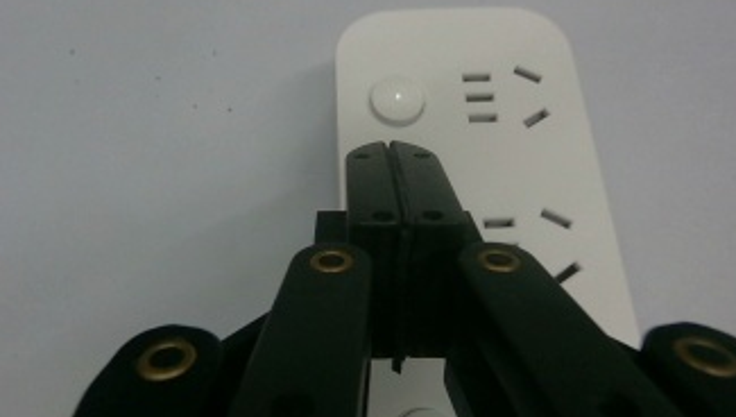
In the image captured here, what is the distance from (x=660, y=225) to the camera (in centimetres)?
15.7

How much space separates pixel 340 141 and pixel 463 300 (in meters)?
0.065

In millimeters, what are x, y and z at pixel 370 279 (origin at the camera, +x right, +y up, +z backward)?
(0, -10, -72)

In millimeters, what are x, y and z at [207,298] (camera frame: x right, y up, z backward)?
(-48, -27, -145)

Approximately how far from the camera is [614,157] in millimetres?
165

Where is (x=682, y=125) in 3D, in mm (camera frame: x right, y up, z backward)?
(108, 28, -170)

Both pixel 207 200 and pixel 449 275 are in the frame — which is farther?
pixel 207 200

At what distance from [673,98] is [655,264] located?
6.3 centimetres

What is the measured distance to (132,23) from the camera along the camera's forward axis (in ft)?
0.593

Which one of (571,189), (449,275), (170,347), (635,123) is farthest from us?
(635,123)

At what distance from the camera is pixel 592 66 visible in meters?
0.178

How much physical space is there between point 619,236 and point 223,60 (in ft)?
0.480

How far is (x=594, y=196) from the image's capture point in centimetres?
12.4

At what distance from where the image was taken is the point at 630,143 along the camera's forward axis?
167 mm

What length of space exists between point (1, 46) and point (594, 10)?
0.223 metres

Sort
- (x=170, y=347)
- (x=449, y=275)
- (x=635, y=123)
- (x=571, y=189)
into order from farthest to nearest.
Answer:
(x=635, y=123)
(x=571, y=189)
(x=449, y=275)
(x=170, y=347)

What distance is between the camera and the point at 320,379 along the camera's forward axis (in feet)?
0.179

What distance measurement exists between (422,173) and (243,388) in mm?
58

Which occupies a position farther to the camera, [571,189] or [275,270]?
[275,270]

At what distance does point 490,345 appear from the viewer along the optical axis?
0.067 metres

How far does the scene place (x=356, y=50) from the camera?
138 mm

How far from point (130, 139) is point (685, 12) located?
0.208 meters

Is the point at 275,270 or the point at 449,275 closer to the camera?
the point at 449,275
